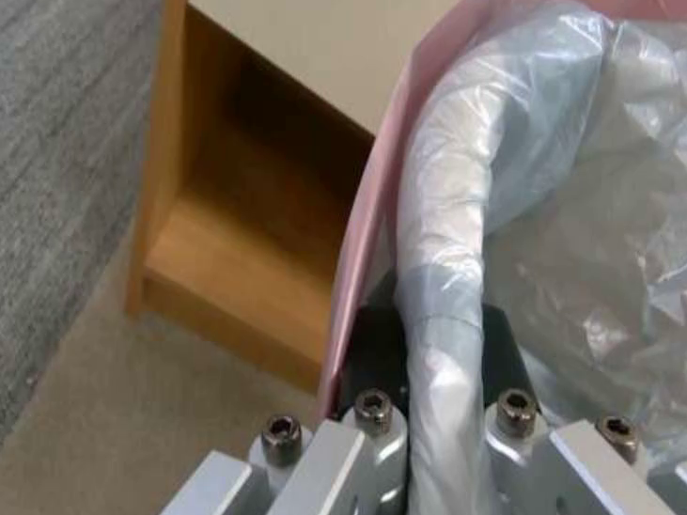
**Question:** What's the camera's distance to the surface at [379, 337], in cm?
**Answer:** Roughly 11.6 centimetres.

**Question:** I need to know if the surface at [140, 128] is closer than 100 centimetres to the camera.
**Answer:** Yes.

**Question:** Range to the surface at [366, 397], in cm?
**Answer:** Roughly 9.6 centimetres.

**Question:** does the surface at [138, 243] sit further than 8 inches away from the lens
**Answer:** Yes.

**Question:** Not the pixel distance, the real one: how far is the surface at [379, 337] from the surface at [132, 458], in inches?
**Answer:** Roughly 14.6 inches.

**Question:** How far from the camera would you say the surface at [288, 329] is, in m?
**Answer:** Roughly 0.467 metres.

